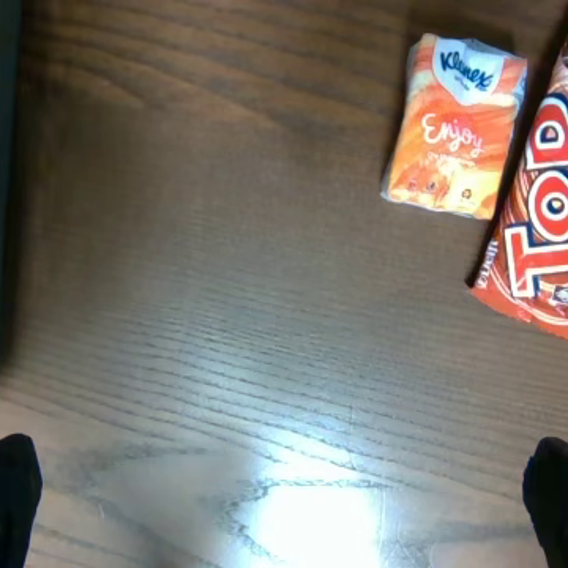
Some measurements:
In gripper-forward terms, how far away is the orange packet at pixel (466, 76) from the tips?
1) 11.1 inches 2) 6.7 inches
Answer: 2
How far above or below the gripper's pointing line does the orange packet at pixel (466, 76) sit in the in-hand camera?
1) up 2.2 inches 2) down 2.2 inches
Answer: 1
Tell me the sideways distance I'd have to cover to line up with the orange packet at pixel (466, 76).
1) left 3.2 inches 2) right 3.2 inches
Answer: 2
